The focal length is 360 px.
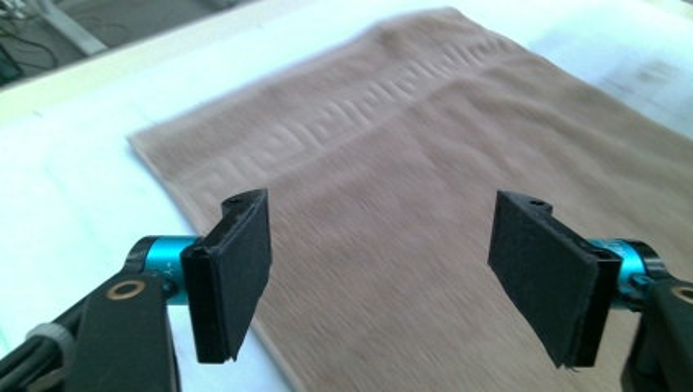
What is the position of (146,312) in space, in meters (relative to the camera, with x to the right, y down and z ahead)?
(-0.034, 0.020, 0.060)

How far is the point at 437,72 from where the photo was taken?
0.325m

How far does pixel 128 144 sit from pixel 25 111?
3.64 inches

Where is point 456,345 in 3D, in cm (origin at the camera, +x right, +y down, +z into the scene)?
(5.8, 7.9, 18.6)

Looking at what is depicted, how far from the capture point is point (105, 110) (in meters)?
0.272

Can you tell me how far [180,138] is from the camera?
260 mm

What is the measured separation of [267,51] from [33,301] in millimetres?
254

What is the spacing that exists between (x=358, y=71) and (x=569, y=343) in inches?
11.29

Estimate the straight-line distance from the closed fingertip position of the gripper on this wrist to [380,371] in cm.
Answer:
10.3

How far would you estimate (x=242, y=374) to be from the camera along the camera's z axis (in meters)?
0.172

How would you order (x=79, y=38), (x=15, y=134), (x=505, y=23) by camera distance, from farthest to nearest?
(x=79, y=38) → (x=505, y=23) → (x=15, y=134)

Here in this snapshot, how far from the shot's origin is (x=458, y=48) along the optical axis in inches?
13.83

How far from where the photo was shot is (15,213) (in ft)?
0.711

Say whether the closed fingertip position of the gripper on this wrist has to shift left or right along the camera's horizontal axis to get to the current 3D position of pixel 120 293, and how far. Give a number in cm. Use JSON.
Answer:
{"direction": "left", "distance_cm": 5.2}

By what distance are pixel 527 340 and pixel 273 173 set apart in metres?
0.183

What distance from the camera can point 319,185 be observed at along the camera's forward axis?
0.242 m

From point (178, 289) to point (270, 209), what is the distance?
0.499 feet

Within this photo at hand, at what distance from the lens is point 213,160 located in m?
0.249

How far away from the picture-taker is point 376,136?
0.273m

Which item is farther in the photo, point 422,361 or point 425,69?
point 425,69

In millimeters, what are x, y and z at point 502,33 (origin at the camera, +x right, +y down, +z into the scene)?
(165, -173, 374)

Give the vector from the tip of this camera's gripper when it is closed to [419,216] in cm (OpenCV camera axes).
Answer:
(3.8, 0.6, 11.9)

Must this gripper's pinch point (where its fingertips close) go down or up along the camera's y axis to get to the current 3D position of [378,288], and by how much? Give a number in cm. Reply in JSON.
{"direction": "down", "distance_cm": 4.5}

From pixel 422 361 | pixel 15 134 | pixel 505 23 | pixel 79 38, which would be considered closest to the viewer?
pixel 422 361

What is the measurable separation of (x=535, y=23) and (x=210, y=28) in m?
0.348

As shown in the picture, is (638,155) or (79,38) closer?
(638,155)

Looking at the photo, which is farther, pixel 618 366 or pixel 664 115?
pixel 664 115
